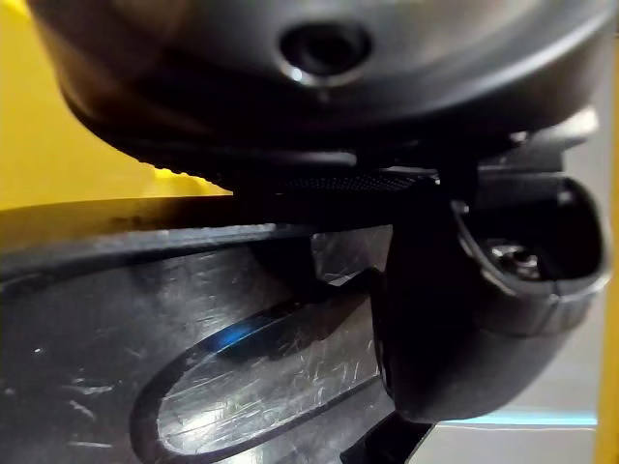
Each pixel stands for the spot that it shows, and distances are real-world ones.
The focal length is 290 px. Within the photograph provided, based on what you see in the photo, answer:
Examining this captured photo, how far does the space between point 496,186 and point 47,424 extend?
0.103m

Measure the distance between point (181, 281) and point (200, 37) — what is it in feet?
0.154

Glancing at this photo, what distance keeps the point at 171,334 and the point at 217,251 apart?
0.92 inches

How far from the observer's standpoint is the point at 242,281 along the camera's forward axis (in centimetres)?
7.3

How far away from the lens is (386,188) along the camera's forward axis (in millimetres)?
71

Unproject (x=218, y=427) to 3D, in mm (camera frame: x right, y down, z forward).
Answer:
(-32, 55, 89)

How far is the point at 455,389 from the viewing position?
0.066 metres

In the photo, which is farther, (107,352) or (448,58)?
(107,352)

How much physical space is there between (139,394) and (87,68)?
6.9 centimetres

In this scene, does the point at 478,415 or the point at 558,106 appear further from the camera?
the point at 478,415

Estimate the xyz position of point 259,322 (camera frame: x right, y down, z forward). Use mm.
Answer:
(-18, 21, 83)

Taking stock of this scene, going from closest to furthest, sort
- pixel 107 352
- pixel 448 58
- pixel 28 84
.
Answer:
pixel 448 58
pixel 107 352
pixel 28 84

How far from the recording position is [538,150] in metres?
0.051

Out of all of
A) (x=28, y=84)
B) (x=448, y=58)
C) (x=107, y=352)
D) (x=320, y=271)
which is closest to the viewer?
(x=448, y=58)

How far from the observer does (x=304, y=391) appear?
0.351ft

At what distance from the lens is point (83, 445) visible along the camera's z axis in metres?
0.066

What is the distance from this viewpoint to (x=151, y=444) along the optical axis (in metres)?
0.077

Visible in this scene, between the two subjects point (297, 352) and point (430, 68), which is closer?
point (430, 68)

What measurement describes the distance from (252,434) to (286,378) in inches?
0.83

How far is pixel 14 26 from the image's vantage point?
12.5 centimetres

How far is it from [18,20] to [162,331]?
6.85 inches

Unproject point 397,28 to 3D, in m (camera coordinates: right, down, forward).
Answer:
(0.010, -0.029, 0.038)

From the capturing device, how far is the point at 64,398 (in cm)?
6.1
